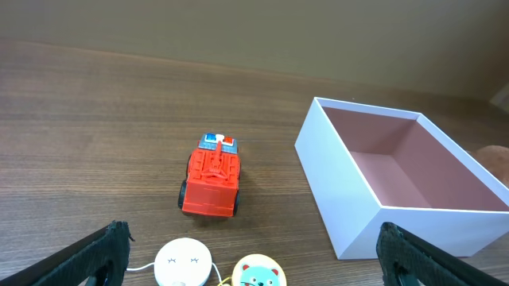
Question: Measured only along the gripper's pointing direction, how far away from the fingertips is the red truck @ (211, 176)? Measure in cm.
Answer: Something like 12.7 cm.

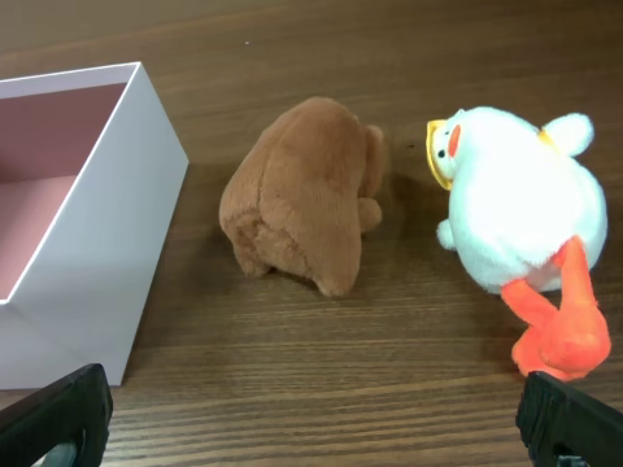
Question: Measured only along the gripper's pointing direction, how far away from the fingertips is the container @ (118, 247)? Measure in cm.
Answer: Something like 14.4 cm.

